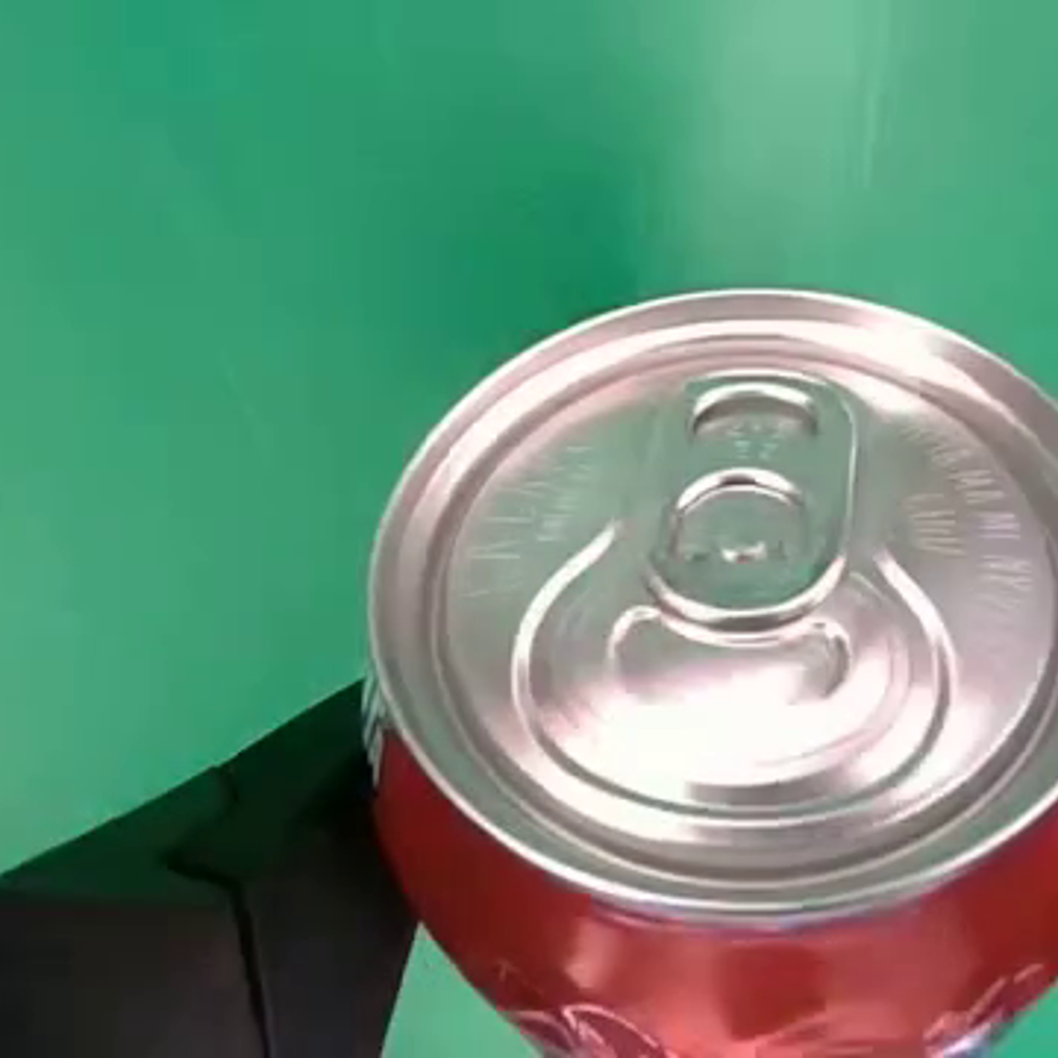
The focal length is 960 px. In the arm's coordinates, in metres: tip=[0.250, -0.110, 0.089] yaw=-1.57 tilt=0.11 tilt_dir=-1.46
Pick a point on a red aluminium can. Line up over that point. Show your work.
Red aluminium can: pixel (762, 733)
Where the gripper would land: (738, 696)
Offset right in the picture ~ -0.005 m, after correcting for the viewing angle (in raw pixels, the point is right of the landing spot)
Offset up in the picture ~ 0.016 m, after correcting for the viewing angle (in raw pixels, the point is below the landing spot)
Picture right, in the arm's axes = (cos(yaw), sin(yaw)) = (cos(-1.57), sin(-1.57)) = (0.001, -1.000)
Picture up, in the arm's axes = (-sin(yaw), cos(yaw)) = (1.000, 0.001)
Move = offset right * picture right + offset up * picture up = -0.005 * (0.001, -1.000) + 0.016 * (1.000, 0.001) = (0.016, 0.005) m
Goal = tip + move = (0.250, -0.110) + (0.016, 0.005) = (0.266, -0.105) m
Length of the move = sqrt(0.016**2 + 0.005**2) = 0.017 m
Lined up before moving (within 0.02 m)? 0.017 < 0.02, so yes
